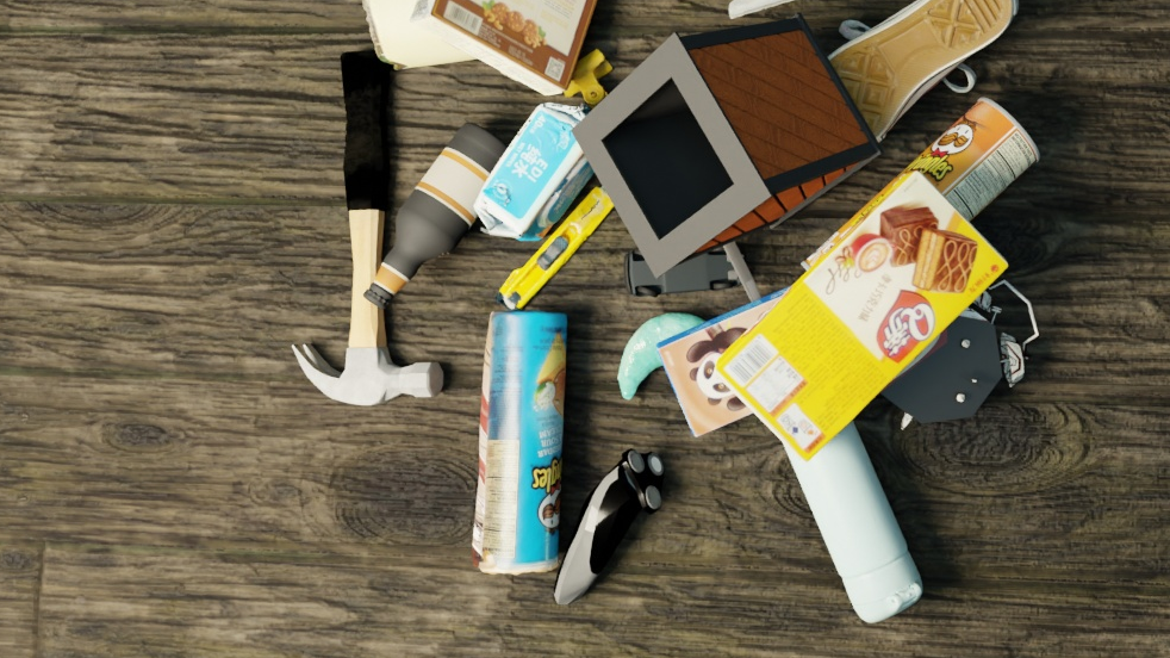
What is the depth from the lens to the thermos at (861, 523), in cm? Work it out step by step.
Opposite edges: (824, 445), (897, 614)
Physical span across the view ≈ 16.1 cm
Apparent span = √((897 - 824)² + (614 - 445)²) = 184 px
Focal length ≈ 1090 px
Distance = focal length · physical span / apparent span = 1090 · 16.1 / 184 = 95.4 cm
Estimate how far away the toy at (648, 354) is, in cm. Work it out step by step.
Opposite edges: (699, 316), (622, 398)
Physical span across the view ≈ 10.2 cm
Apparent span = √((699 - 622)² + (398 - 316)²) = 112 px
Distance = focal length · physical span / apparent span = 1090 · 10.2 / 112 = 99.3 cm
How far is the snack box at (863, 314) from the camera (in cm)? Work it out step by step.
Opposite edges: (754, 414), (961, 214)
Physical span across the view ≈ 23.6 cm
Apparent span = √((961 - 754)² + (414 - 214)²) = 288 px
Distance = focal length · physical span / apparent span = 1090 · 23.6 / 288 = 89.3 cm
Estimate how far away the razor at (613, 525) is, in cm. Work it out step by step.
Opposite edges: (660, 459), (553, 596)
Physical span across the view ≈ 15.7 cm
Apparent span = √((660 - 553)² + (596 - 459)²) = 174 px
Distance = focal length · physical span / apparent span = 1090 · 15.7 / 174 = 98.4 cm
